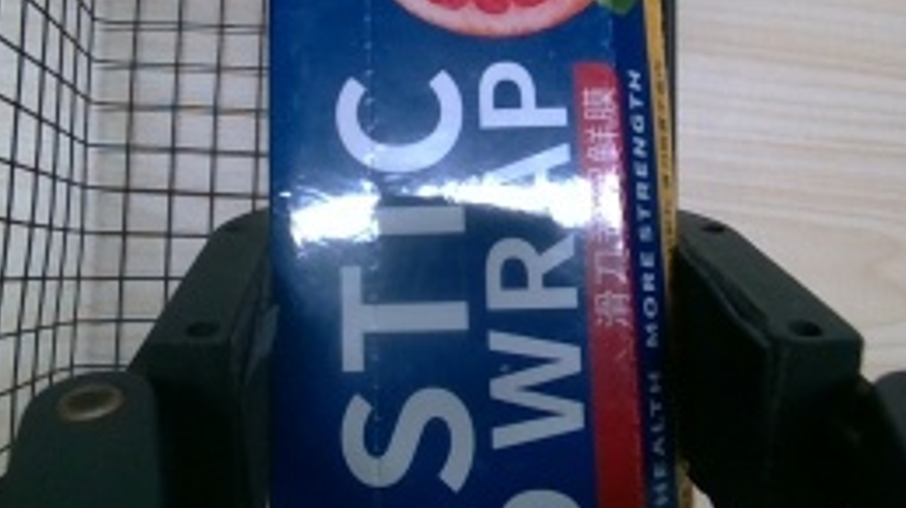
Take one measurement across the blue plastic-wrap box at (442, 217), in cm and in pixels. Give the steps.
True span ≈ 4.3 cm
Edges: (271, 217), (673, 217)
Apparent span = 673 − 271 = 402 px
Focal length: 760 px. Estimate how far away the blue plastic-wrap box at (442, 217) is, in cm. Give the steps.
Distance = focal length × true span / apparent span = 760 × 4.3 / 402 = 8.1 cm
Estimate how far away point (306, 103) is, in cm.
8.2
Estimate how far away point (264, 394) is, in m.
0.076
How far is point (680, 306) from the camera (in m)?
0.082
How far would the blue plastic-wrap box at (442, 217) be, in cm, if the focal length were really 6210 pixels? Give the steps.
Distance = focal length × true span / apparent span = 6210 × 4.3 / 402 = 66.4 cm
